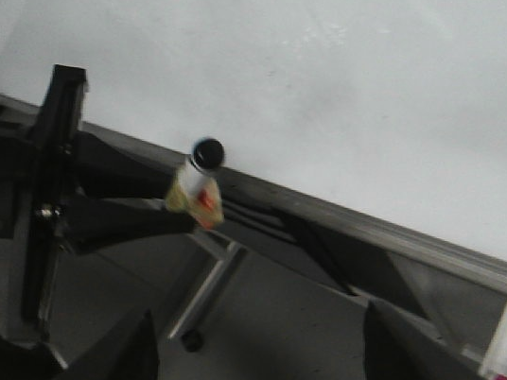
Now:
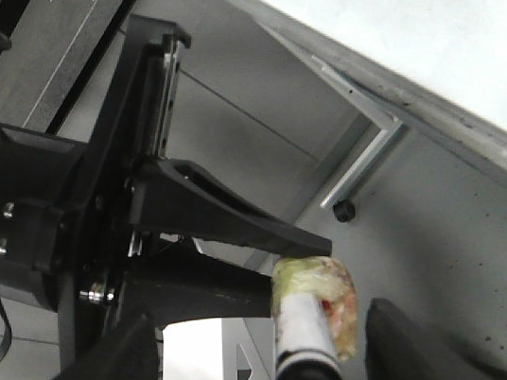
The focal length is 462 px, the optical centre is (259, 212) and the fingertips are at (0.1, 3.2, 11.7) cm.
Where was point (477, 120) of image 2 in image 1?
[278, 187]
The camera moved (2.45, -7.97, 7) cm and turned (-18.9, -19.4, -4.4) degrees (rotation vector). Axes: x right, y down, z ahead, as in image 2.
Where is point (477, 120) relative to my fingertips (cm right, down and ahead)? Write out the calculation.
In image 1: (278, 187)
Lens distortion: small
With the camera's turn undone = (278, 187) rotated by (18.9, 19.4, 4.4) degrees = (462, 24)
Parallax in y = 24 - 120 = -96 px
Pixels from centre = 24 - 212 = -188 px
Depth = (focal length * move down - pixels from centre * move ahead) / parallax = (462 * (-7.97) - (-188) * 7) / (-96) = (-3682.14 - (-1316)) / (-96) = -2366.14 / (-96) = 24.6 cm
Right of the camera = (x - centre x) * depth / focal length = (477 - 259) * 24.6 / 462 = 11.6 cm
Down from the camera = (y - centre y) * depth / focal length = (120 - 212) * 24.6 / 462 = -4.9 cm
From the fingertips = (right, down, depth) - fingertips = (11.6, -4.9, 24.6) - (0.1, 3.2, 11.7) = (11.5, -8.1, 12.9) cm
Would the fingertips close on that exact spot? no
